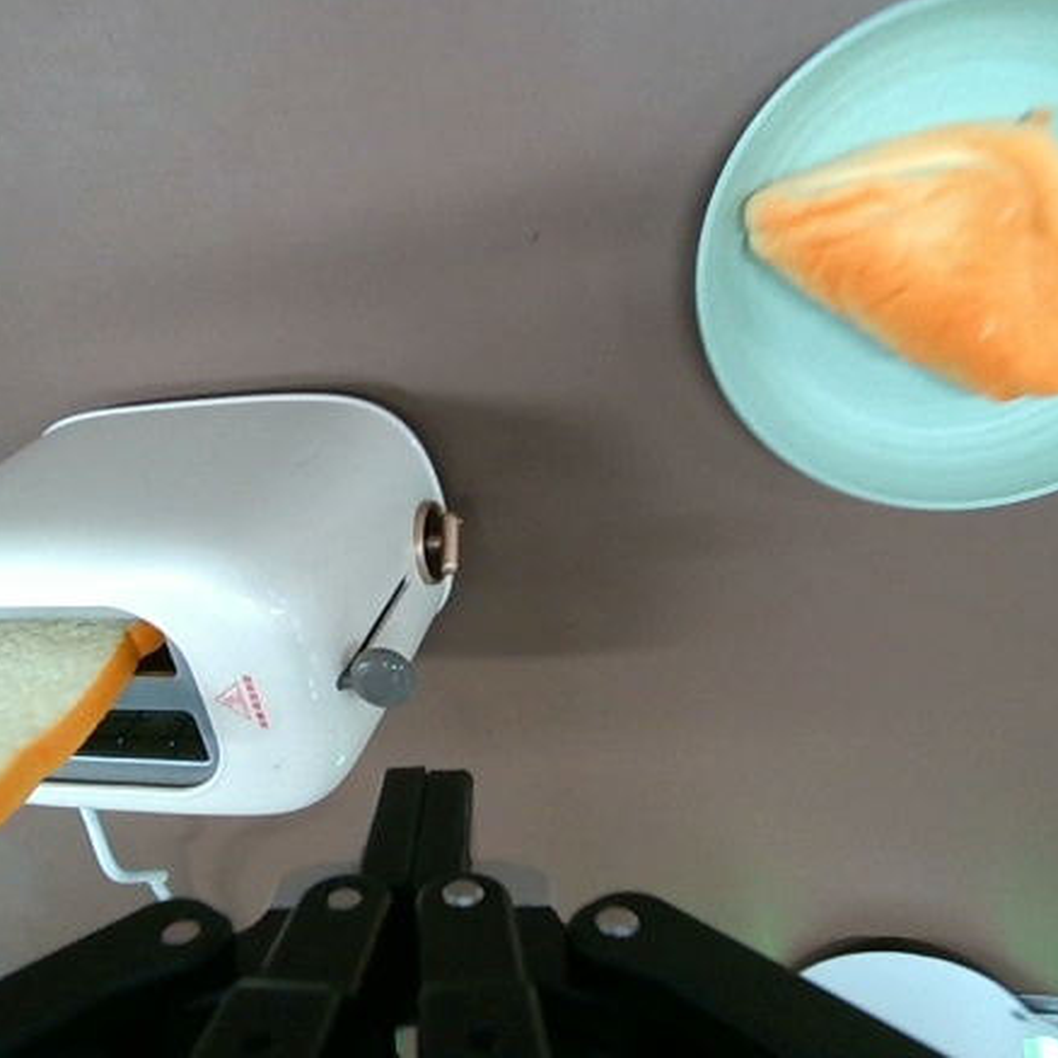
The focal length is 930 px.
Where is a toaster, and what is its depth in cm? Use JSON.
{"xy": [276, 527], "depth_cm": 34.8}
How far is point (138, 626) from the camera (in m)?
0.355
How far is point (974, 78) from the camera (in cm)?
33.0
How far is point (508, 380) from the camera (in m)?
0.432
